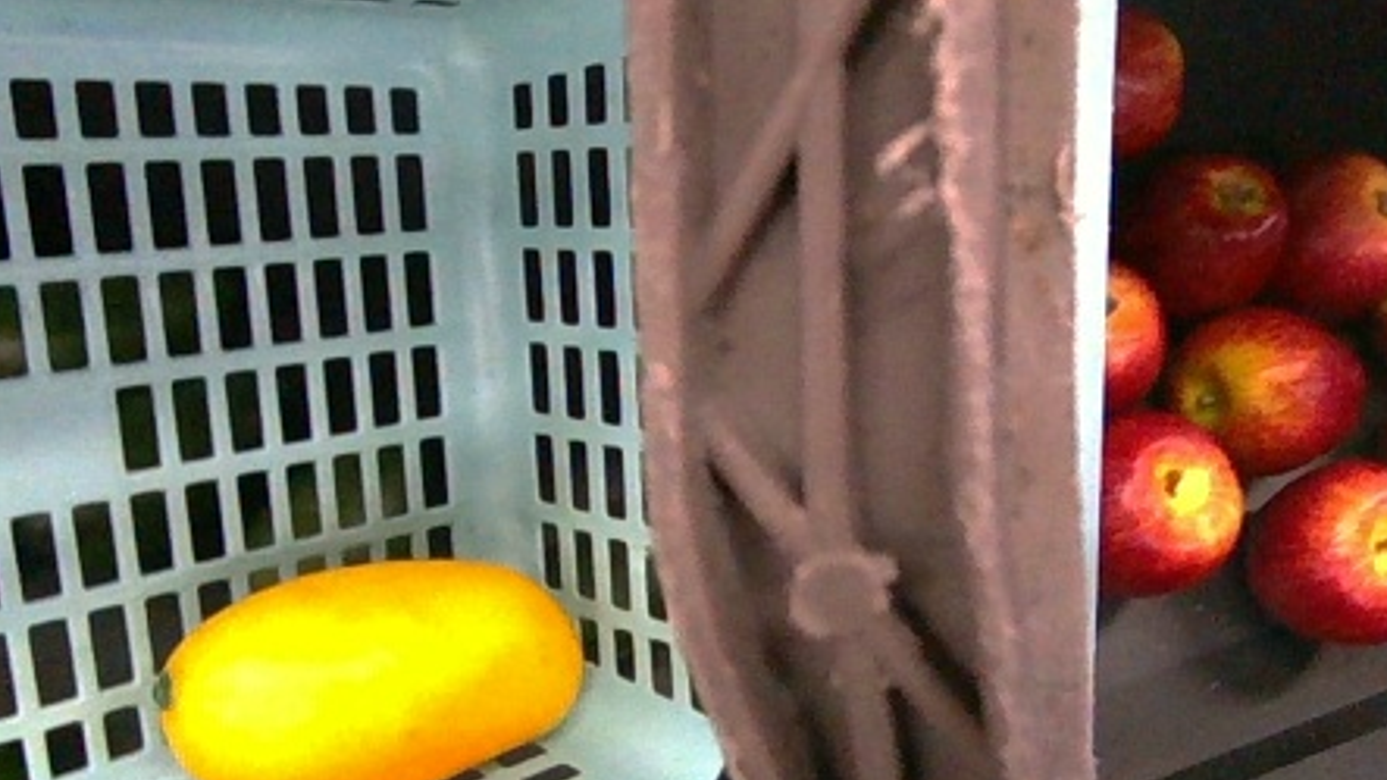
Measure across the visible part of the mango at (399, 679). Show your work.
Actual span ≈ 10.3 cm
Edge pixels: (165, 727), (579, 644)
Apparent span = √((579 - 165)² + (727 - 644)²) = 422 px
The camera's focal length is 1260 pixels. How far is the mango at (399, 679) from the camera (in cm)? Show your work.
Depth = focal length · actual span / apparent span = 1260 · 10.3 / 422 = 30.8 cm
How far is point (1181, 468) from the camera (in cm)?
46.3
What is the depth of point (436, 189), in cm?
34.5
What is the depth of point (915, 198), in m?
0.067
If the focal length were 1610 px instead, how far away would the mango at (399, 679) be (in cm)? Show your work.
Depth = focal length · actual span / apparent span = 1610 · 10.3 / 422 = 39.3 cm
